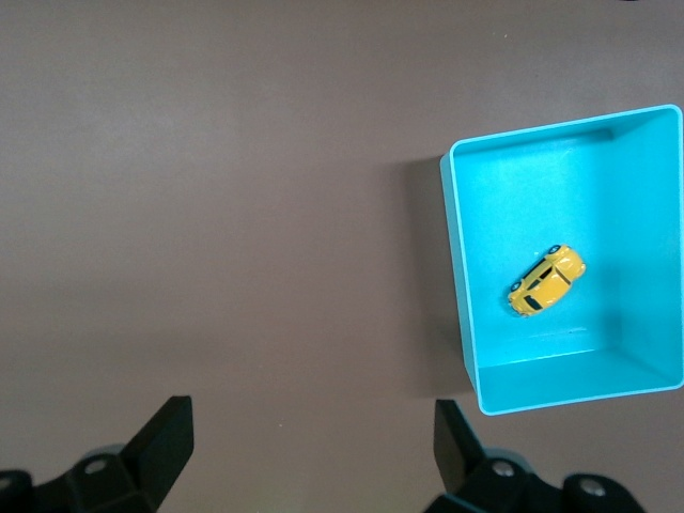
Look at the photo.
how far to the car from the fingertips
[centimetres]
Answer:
43.4
